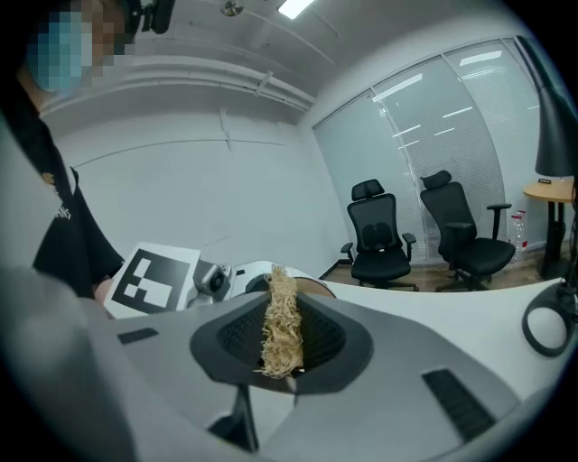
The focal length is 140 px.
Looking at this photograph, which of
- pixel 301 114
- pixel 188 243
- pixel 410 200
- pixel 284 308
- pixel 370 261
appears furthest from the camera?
pixel 301 114

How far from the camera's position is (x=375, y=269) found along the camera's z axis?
101.4cm

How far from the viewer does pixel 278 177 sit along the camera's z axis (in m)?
1.729

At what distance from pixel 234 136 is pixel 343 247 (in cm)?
178.0

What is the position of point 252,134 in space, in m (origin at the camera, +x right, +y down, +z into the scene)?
(-0.470, -1.229, 1.587)

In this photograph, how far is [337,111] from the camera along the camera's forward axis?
158.5 cm

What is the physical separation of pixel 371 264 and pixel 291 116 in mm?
2681

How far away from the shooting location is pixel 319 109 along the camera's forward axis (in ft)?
5.730

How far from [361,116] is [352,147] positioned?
17.58 inches

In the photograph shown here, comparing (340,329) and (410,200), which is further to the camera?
(410,200)

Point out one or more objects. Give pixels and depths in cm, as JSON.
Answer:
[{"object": "scrubber", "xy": [277, 312], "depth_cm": 9.6}]

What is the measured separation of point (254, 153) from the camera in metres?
1.563

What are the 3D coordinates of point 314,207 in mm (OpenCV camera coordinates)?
(412, -290, 2044)

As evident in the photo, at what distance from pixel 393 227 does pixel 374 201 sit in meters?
0.332

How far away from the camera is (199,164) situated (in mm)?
1172

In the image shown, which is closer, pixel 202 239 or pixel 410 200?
pixel 202 239

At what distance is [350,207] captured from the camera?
4.766 feet

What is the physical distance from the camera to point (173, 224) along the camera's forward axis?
0.994m
